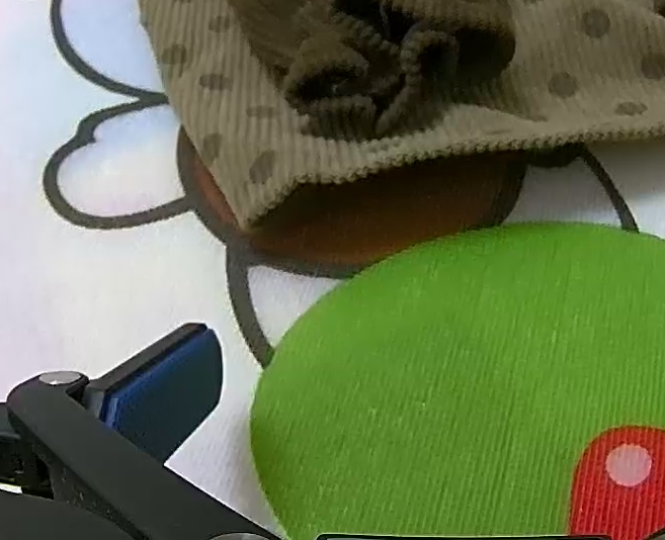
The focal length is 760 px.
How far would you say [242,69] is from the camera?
225mm

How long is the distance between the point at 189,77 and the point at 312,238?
73mm

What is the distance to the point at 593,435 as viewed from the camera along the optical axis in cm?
16.1

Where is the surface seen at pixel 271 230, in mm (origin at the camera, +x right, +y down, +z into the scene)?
(-17, -11, 207)

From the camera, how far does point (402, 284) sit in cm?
19.2

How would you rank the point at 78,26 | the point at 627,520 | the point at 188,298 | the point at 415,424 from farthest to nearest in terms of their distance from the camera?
the point at 78,26 → the point at 188,298 → the point at 415,424 → the point at 627,520

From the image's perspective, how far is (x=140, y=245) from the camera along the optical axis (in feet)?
0.689

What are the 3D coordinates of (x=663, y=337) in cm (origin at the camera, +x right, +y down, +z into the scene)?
(8.0, 1.8, 17.3)

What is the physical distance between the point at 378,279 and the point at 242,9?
4.00 inches

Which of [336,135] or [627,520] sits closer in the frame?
[627,520]

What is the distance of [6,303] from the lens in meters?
0.202

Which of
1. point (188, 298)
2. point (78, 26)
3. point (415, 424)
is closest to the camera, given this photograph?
point (415, 424)

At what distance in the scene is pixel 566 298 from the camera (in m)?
0.183

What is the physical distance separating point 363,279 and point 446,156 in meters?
0.047

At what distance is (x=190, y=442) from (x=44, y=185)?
0.102 metres

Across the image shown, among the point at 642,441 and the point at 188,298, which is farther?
the point at 188,298

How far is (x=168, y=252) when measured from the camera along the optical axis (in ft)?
0.681

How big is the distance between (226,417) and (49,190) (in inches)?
3.88

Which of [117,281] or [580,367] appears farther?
[117,281]

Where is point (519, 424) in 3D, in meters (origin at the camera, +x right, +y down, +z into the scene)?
(0.041, 0.036, 0.166)

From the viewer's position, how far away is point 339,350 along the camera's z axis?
0.183m

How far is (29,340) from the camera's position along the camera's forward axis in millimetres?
194

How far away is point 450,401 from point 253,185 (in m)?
0.075
